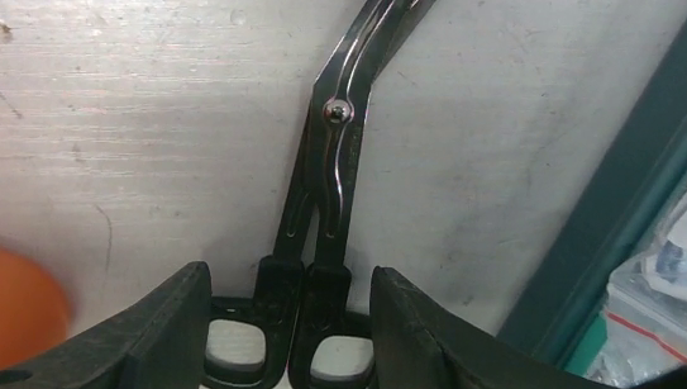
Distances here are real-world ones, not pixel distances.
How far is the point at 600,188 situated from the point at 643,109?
2.2 cm

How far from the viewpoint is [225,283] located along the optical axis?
153 millimetres

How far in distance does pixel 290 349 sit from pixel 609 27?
12.0 centimetres

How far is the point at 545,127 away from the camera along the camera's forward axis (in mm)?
145

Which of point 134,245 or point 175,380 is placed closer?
point 175,380

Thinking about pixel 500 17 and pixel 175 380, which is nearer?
pixel 175 380

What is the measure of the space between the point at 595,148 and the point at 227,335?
0.11m

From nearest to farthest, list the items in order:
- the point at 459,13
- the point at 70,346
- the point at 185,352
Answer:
1. the point at 70,346
2. the point at 185,352
3. the point at 459,13

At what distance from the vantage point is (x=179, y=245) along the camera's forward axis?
0.15 metres

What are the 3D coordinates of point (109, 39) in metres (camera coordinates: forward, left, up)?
(0.125, 0.055, 0.036)

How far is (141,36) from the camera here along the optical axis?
4.95 inches

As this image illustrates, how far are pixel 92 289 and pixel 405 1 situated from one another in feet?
0.37

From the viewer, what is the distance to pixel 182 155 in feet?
0.45

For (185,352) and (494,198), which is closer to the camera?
(185,352)

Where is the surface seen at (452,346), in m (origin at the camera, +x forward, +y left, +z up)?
(0.088, -0.017, -0.024)

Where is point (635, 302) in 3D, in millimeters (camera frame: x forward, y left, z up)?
(122, -63, -23)

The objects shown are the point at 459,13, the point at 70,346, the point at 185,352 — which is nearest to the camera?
the point at 70,346

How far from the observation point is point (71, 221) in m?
0.14

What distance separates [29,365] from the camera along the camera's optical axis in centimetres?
7.4

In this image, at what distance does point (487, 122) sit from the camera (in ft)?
0.47

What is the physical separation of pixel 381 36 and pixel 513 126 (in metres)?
0.04

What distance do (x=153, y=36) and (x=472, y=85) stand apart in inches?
3.06

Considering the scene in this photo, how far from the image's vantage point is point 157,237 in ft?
0.48
